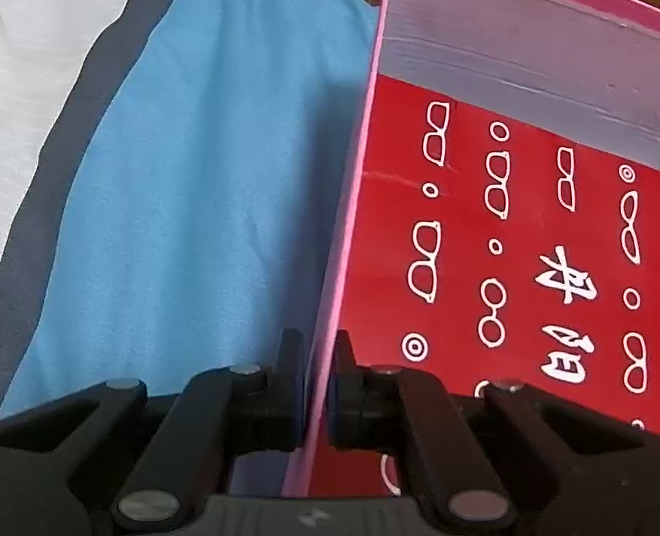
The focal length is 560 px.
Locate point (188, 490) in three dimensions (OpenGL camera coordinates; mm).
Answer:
(-17, -28, -65)

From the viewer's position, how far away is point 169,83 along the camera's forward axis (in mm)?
286

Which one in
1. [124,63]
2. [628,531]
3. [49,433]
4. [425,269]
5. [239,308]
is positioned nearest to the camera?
[628,531]

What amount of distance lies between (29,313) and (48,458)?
0.18 m

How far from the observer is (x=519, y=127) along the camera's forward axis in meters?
0.25

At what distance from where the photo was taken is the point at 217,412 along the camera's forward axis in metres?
0.09

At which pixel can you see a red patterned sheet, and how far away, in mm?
[529, 214], 236 mm

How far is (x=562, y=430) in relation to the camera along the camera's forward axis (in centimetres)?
8.3

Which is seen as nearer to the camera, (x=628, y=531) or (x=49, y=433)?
(x=628, y=531)

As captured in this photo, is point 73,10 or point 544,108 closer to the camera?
point 544,108

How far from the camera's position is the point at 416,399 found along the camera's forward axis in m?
0.09

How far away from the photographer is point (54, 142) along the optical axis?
0.856 ft

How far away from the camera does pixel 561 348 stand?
213mm

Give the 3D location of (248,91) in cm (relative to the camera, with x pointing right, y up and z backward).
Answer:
(-4.4, 9.5, -29.1)

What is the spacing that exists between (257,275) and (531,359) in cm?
12.2

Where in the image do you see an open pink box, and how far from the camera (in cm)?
[552, 47], 23.2 cm

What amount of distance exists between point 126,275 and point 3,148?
10.5 cm

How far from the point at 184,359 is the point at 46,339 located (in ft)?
0.20

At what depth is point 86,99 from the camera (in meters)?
0.27
